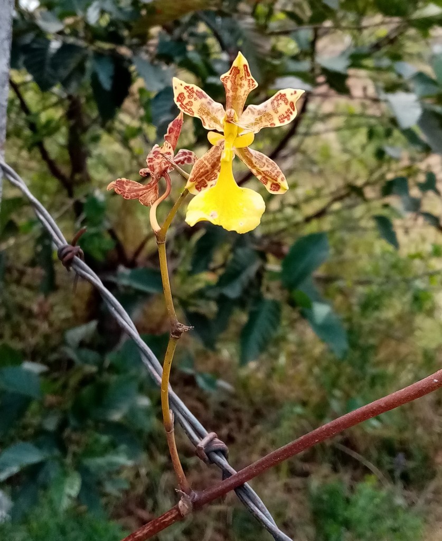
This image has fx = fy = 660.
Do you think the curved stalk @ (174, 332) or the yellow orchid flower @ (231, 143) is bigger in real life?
The curved stalk
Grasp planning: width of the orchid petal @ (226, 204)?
Approx. 18 mm
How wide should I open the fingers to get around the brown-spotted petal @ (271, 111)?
Approx. 7 mm
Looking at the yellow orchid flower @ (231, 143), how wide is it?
Approx. 30 mm
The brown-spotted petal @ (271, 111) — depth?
Approx. 168 mm
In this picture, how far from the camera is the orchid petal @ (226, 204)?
Approx. 158 mm
